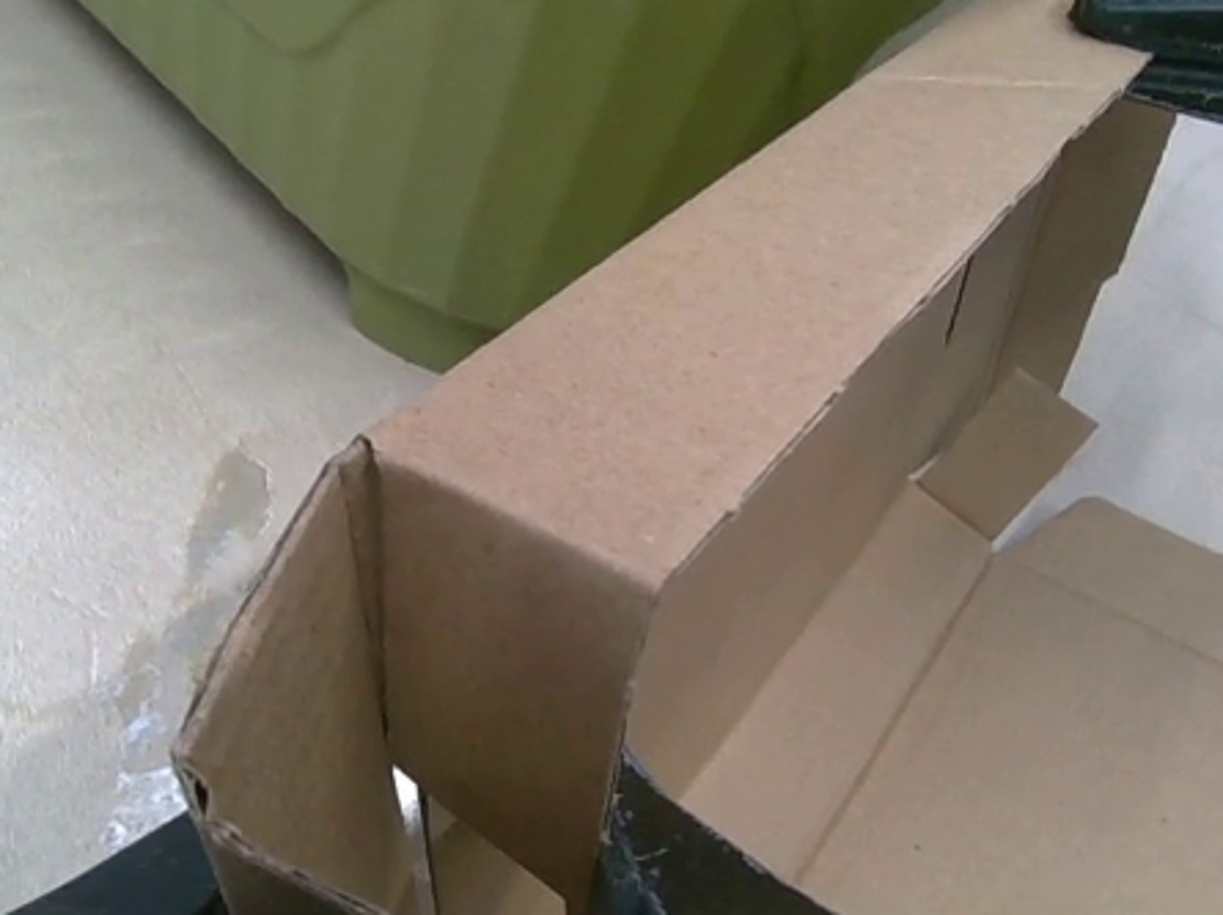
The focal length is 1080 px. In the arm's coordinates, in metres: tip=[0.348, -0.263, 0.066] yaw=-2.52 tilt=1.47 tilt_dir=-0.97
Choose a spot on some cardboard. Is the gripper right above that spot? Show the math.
Cardboard: at (696, 520)
Where the gripper would land: (461, 726)
Offset right in the picture ≈ 0.004 m
Offset up in the picture ≈ -0.015 m, ignoring height (the point only appears above the landing spot because of the viewpoint)
Picture right, in the arm's axes = (cos(yaw), sin(yaw)) = (cos(-2.52), sin(-2.52)) = (-0.813, -0.582)
Picture up, in the arm's axes = (-sin(yaw), cos(yaw)) = (0.582, -0.813)
Move = offset right × picture right + offset up × picture up = 0.004 × (-0.813, -0.582) + (-0.015) × (0.582, -0.813) = (-0.012, 0.010) m
Target = tip + move = (0.348, -0.263) + (-0.012, 0.010) = (0.336, -0.253) m
Distance to move = √((-0.012)² + 0.010²) = 0.016 m
Lined up (within 0.02 m)? 0.016 < 0.02, so yes
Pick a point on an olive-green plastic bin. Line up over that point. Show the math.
Olive-green plastic bin: at (476, 75)
Where the gripper would land: (461, 726)
Offset right in the picture ≈ -0.007 m
Offset up in the picture ≈ 0.114 m
Picture right, in the arm's axes = (cos(yaw), sin(yaw)) = (cos(-2.52), sin(-2.52)) = (-0.813, -0.582)
Picture up, in the arm's axes = (-sin(yaw), cos(yaw)) = (0.582, -0.813)
Move = offset right × picture right + offset up × picture up = -0.007 × (-0.813, -0.582) + 0.114 × (0.582, -0.813) = (0.072, -0.089) m
Target = tip + move = (0.348, -0.263) + (0.072, -0.089) = (0.420, -0.352) m
Distance to move = √(0.072² + (-0.089)²) = 0.114 m
Lined up to begin with (within 0.02 m)? 0.114 ≥ 0.02, so no
